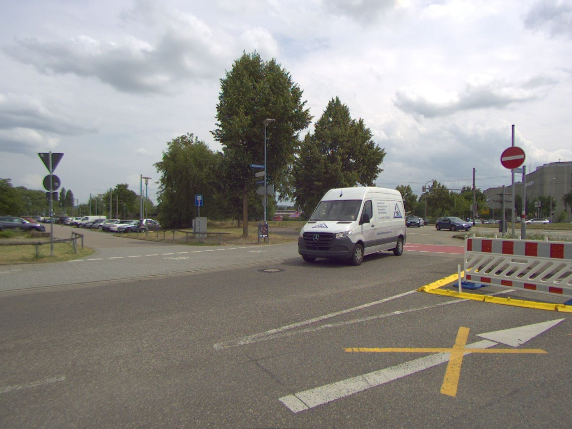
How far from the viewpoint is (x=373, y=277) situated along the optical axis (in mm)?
8515

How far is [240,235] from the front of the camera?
23.4 metres

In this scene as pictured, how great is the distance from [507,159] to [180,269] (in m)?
9.54

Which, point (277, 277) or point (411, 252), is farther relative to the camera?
point (411, 252)

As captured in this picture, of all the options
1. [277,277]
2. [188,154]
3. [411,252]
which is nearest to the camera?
[277,277]

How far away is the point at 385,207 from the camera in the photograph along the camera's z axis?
13.5 metres

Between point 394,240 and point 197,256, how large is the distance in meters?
7.75

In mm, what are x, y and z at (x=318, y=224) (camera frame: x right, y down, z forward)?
(1084, 327, 11801)

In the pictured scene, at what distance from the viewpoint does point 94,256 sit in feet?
40.5

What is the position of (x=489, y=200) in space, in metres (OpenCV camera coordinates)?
(13.65, -0.92, 24.02)

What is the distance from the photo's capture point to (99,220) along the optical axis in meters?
51.2

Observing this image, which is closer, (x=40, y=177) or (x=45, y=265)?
(x=45, y=265)

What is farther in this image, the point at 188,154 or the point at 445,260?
the point at 188,154

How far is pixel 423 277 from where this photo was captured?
846cm

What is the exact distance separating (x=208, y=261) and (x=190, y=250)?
12.2 ft

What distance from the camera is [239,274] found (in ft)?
29.7

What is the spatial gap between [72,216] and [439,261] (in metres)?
76.2

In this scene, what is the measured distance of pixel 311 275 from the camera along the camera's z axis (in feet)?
29.1

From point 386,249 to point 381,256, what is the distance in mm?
2784

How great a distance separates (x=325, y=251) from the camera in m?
11.5

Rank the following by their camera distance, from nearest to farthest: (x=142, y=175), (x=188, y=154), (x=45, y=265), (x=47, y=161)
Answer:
(x=45, y=265)
(x=47, y=161)
(x=142, y=175)
(x=188, y=154)

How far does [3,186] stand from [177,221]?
747 inches

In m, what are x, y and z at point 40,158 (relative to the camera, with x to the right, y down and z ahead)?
(-8.83, -1.95, 12.42)
